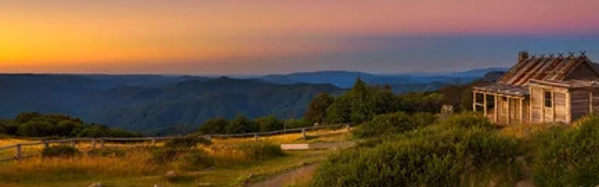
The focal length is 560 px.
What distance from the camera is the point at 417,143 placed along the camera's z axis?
15162mm

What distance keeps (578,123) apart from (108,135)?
53.3m

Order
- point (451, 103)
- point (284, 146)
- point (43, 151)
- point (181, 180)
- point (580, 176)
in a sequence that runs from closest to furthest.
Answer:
point (580, 176), point (181, 180), point (43, 151), point (284, 146), point (451, 103)

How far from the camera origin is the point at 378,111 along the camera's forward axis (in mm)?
51711

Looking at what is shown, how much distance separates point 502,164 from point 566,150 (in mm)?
1560

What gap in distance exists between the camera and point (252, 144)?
2656 centimetres

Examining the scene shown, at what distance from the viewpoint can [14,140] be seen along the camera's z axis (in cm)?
4264

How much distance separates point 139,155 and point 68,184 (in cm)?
505

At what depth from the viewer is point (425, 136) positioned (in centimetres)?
1672

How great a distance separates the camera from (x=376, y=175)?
544 inches

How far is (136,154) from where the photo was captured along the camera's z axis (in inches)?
938

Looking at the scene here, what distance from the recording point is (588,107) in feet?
94.0

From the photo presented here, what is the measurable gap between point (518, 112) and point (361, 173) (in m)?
22.5

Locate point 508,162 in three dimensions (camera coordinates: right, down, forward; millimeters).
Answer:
(5186, 1717, 14197)

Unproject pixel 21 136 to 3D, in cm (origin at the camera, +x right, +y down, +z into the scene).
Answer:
(-2618, 404, 5220)

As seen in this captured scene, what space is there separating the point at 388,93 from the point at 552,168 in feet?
138

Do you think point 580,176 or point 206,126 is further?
point 206,126

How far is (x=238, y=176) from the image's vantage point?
792 inches

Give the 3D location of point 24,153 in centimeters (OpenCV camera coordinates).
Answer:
(-1269, 275, 2558)

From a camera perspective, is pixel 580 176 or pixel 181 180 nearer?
pixel 580 176

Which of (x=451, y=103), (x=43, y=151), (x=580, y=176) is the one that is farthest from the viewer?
(x=451, y=103)

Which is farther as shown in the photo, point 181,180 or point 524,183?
point 181,180

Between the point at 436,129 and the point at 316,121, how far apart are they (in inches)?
1599
